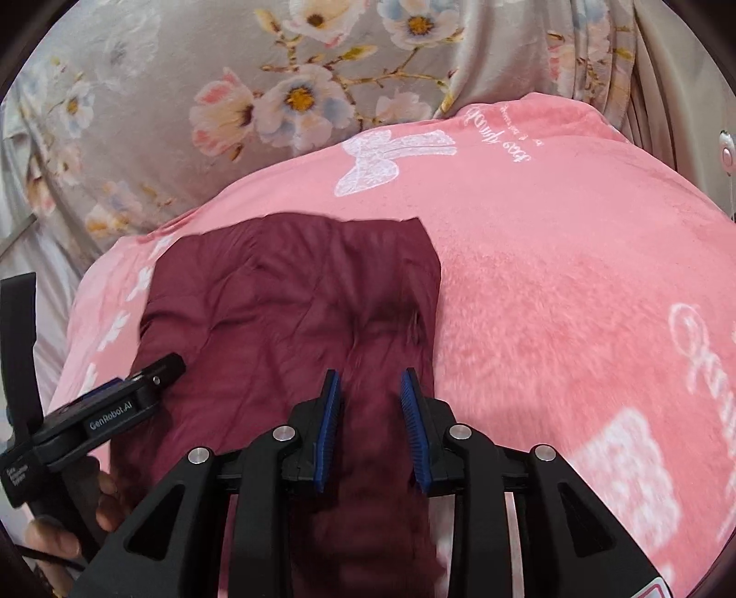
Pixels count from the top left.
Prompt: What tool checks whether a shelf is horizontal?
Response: A spirit level

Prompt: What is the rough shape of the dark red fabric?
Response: Roughly rectangular

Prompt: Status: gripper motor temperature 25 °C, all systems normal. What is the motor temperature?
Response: The gripper motor temperature is 25 °C.

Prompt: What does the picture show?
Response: A dark red padded item of fabric lies on a pink blanket with white prints, with black gripper jaws in front and floral fabric behind.

Prompt: Okay, point (561,166) versus the pink blanket @ (575,285): which one's closer to the camera?
Response: The pink blanket @ (575,285).

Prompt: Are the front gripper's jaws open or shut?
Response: The front gripper's jaws are open.

